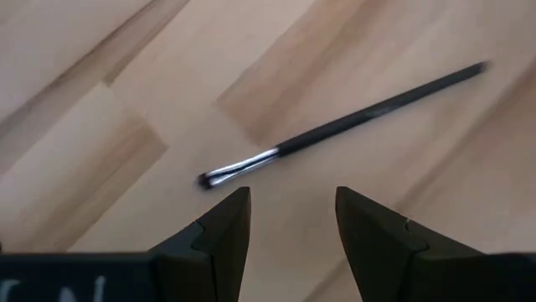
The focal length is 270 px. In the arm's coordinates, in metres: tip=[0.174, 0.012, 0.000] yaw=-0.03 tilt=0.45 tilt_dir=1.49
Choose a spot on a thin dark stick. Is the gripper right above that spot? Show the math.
Thin dark stick: pixel (213, 179)
Spot straight below the gripper: (291, 198)
Gap right in the image ≈ -0.035 m
Gap up in the image ≈ 0.009 m
Image right, in the arm's axes = (cos(yaw), sin(yaw)) = (cos(-0.03), sin(-0.03)) = (1.000, -0.030)
Image up, in the arm's axes = (-sin(yaw), cos(yaw)) = (0.030, 1.000)
Move = gap right × image right + gap up × image up = -0.035 × (1.000, -0.030) + 0.009 × (0.030, 1.000) = (-0.035, 0.010) m
New position = tip + move = (0.174, 0.012) + (-0.035, 0.010) = (0.139, 0.022) m
Distance to move = √((-0.035)² + 0.010²) = 0.036 m
Lined up (within 0.02 m)? 0.036 ≥ 0.02, so no
